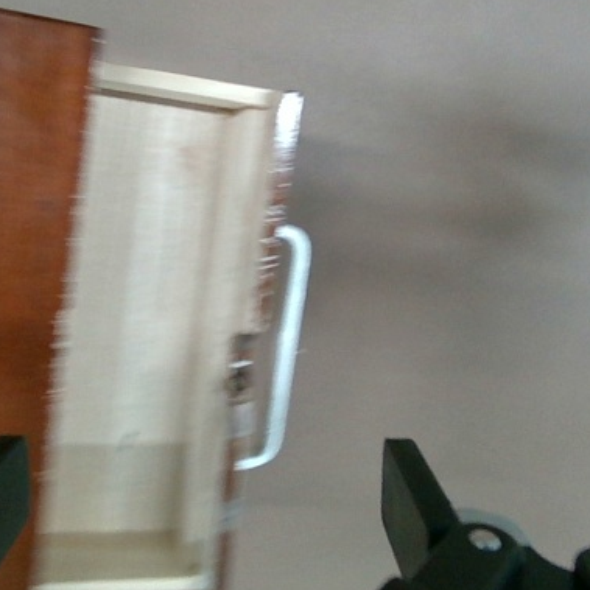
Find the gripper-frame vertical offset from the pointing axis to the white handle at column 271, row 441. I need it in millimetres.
96 down
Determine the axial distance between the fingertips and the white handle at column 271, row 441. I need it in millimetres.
242
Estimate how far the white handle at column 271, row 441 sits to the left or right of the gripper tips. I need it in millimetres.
29 right
